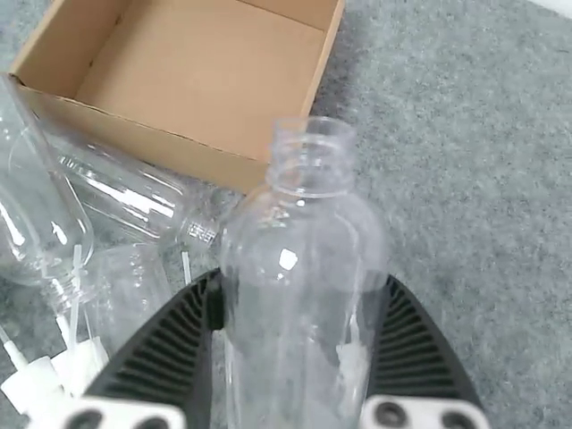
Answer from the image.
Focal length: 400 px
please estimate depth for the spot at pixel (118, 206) approximately 0.249 meters
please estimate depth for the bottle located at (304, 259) approximately 0.111 meters
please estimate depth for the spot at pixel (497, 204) approximately 0.275 meters
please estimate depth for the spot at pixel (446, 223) approximately 0.267 meters
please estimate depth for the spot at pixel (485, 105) approximately 0.302 meters
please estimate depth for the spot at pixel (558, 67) approximately 0.323 meters
